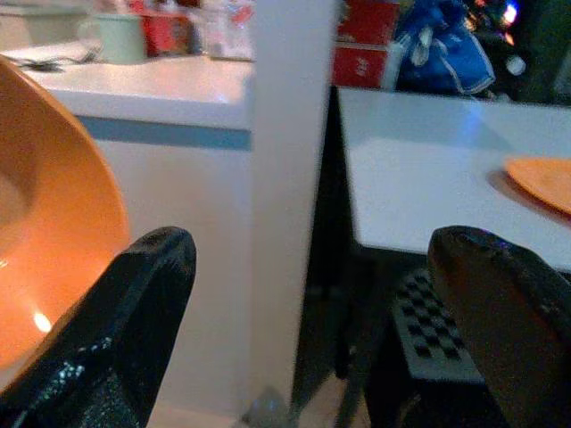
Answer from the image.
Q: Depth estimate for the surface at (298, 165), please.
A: 47.4 cm
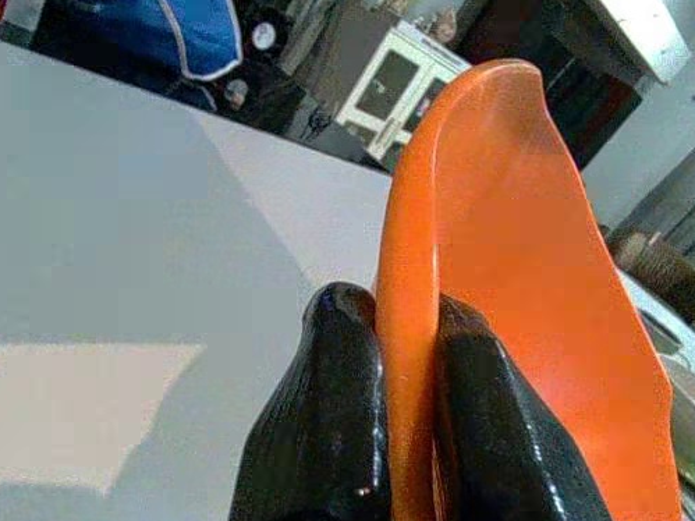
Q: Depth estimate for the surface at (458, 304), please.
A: 8.6 cm
